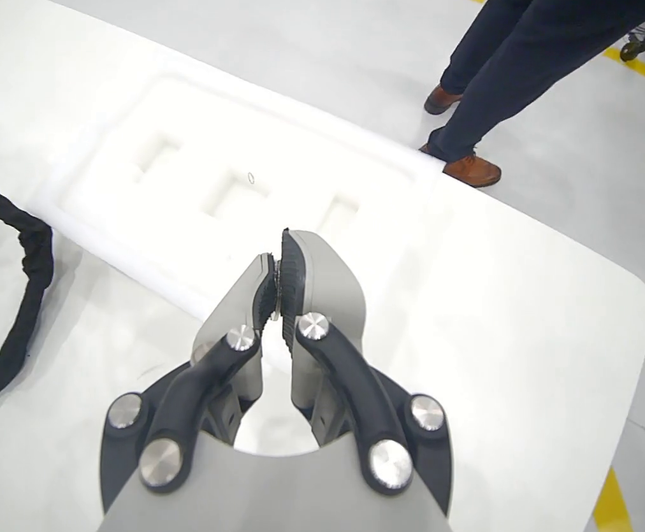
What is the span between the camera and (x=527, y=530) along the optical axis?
225 millimetres

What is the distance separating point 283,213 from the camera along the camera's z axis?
0.809ft

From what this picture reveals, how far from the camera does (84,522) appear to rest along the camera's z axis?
0.669 ft

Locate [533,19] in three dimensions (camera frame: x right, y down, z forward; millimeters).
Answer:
(403, -465, 566)

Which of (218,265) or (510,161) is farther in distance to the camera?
(510,161)

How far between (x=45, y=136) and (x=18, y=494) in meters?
0.347

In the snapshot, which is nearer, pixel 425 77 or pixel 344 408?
pixel 344 408

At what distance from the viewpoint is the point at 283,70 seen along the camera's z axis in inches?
46.07

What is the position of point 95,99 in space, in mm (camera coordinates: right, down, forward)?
(-259, -190, 306)

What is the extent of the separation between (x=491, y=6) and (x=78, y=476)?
116.9cm

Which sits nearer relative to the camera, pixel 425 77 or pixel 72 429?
pixel 72 429

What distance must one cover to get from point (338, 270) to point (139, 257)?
0.645ft

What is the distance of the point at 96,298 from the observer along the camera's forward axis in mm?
248

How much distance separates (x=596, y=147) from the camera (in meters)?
1.132

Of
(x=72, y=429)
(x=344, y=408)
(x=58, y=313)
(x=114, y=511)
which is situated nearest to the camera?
(x=114, y=511)

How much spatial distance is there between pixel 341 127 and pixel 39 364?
33.2 centimetres

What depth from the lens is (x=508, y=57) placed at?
2.091 feet

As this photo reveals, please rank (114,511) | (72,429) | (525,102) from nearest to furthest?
(114,511), (72,429), (525,102)

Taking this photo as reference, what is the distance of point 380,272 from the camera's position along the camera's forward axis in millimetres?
231

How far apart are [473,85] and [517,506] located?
83.0 centimetres

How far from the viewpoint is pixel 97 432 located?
0.726ft

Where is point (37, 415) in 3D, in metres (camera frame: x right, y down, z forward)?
(-0.236, 0.126, 0.220)

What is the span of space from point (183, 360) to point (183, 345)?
1.2 centimetres
